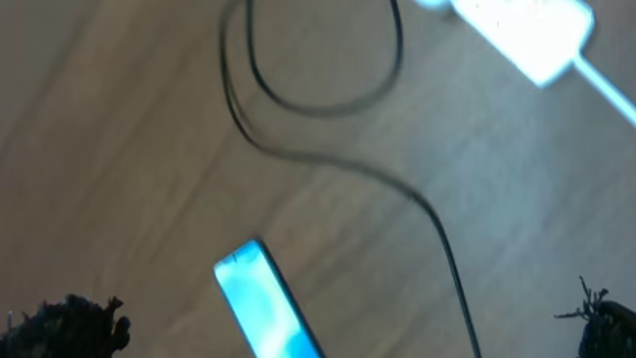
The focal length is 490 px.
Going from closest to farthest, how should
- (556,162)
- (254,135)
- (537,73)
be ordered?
(537,73) < (556,162) < (254,135)

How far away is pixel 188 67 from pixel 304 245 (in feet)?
0.81

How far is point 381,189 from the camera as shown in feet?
1.53

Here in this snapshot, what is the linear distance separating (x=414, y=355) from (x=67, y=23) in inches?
22.67

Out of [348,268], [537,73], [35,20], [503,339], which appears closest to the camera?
[537,73]

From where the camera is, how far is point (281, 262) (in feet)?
1.74

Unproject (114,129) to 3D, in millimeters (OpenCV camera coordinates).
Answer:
(-257, -64, 634)

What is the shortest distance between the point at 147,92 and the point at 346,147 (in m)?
0.27

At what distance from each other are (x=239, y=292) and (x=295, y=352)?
89 millimetres

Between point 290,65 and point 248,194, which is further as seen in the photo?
point 248,194

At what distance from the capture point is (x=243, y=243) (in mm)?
551

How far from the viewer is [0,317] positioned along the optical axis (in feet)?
2.57

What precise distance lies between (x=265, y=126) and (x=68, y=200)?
0.34 meters

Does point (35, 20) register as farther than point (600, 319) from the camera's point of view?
Yes

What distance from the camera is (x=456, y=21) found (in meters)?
0.42

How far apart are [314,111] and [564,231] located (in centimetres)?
25.5

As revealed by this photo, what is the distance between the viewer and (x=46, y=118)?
697 millimetres

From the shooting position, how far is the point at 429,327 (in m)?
0.46

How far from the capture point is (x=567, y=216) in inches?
15.39

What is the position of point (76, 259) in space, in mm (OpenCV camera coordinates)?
(-324, 107, 689)

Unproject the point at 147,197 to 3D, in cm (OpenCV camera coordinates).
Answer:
(-20.7, 2.1, 61.6)

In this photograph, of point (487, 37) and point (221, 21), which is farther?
point (221, 21)

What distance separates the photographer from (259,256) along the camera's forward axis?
0.54 metres
